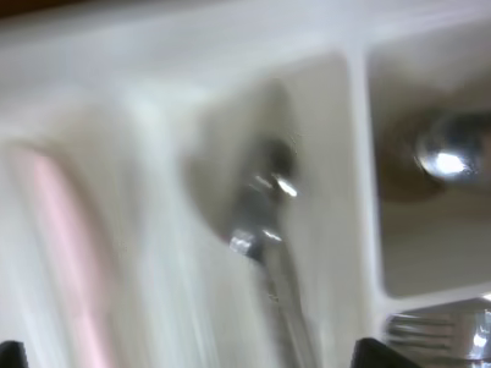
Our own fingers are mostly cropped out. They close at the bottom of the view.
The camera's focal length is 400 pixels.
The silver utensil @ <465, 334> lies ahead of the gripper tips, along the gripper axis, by 85 mm.
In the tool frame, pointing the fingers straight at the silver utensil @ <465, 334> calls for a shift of 142 mm right and 69 mm down.
